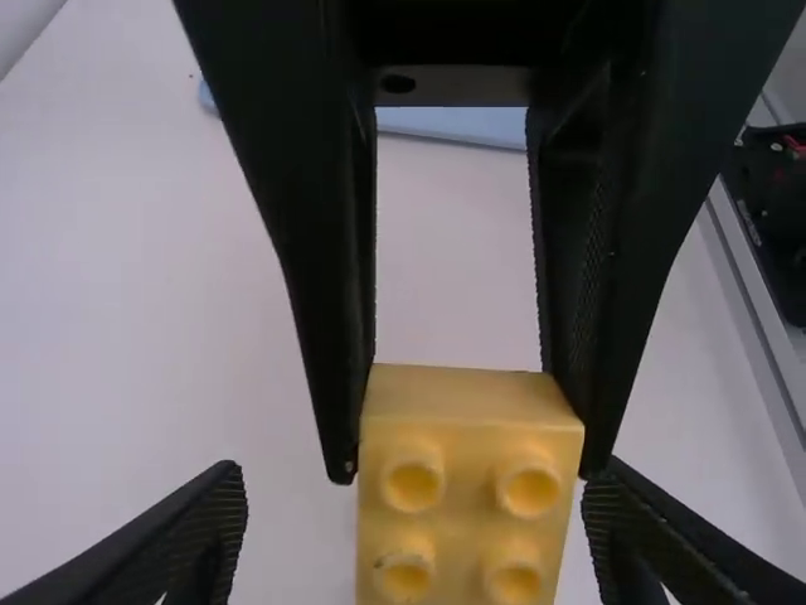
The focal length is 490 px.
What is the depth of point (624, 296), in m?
0.07
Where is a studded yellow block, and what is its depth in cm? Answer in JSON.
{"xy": [469, 416], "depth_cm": 7.0}
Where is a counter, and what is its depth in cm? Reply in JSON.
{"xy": [164, 304], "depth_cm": 35.3}
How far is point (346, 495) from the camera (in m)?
0.30
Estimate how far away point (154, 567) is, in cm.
6.3
